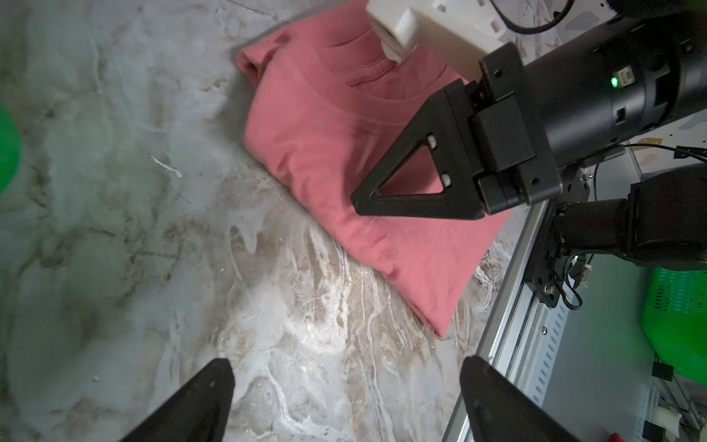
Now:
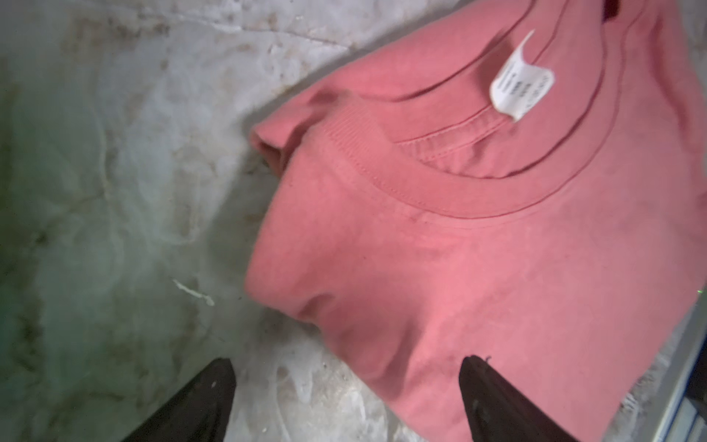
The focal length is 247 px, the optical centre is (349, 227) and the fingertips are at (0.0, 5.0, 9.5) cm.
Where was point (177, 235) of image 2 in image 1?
[153, 125]
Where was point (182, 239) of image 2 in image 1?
[156, 128]
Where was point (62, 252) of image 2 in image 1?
[65, 125]
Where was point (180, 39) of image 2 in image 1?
out of view
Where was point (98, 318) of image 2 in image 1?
[94, 176]
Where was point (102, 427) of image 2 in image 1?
[98, 254]
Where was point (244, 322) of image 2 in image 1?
[205, 191]
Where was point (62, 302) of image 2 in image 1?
[66, 161]
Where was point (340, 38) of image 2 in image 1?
[266, 11]
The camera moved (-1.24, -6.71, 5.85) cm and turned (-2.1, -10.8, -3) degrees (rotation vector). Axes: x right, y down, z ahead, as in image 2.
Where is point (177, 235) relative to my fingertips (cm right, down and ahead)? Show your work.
Match in image 1: (153, 125)
Lens distortion: small
With the camera's turn undone = (153, 125) rotated by (2.1, 10.8, 3) degrees = (222, 119)
Shift in y = 119 - 235 = -116 px
Pixels from centre = 119 - 227 = -108 px
Depth = (focal length * move down - pixels from centre * move ahead) / shift = (247 * (-6.71) - (-108) * 5.85) / (-116) = (-1657.37 - (-631.8)) / (-116) = -1025.57 / (-116) = 8.8 cm
Right of the camera = (x - centre x) * depth / focal length = (177 - 349) * 8.8 / 247 = -6.1 cm
Down from the camera = (y - centre y) * depth / focal length = (235 - 227) * 8.8 / 247 = 0.3 cm
From the fingertips = (right, down, depth) - fingertips = (-6.1, 0.3, 8.8) - (0.0, 5.0, 9.5) = (-6.1, -4.7, -0.7) cm
Between the fingers? no
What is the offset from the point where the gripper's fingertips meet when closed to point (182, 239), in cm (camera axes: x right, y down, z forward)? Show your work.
Match in image 1: (156, 128)
Lens distortion: small, but non-square pixels can throw off triangulation
Estimated depth ~ 9.7 cm
Right of the camera = (x - centre x) * depth / focal length = (182 - 349) * 9.7 / 247 = -6.6 cm
Down from the camera = (y - centre y) * depth / focal length = (239 - 227) * 9.7 / 247 = 0.5 cm
From the fingertips = (right, down, depth) - fingertips = (-6.6, 0.5, 9.7) - (0.0, 5.0, 9.5) = (-6.6, -4.5, 0.2) cm
Between the fingers? no
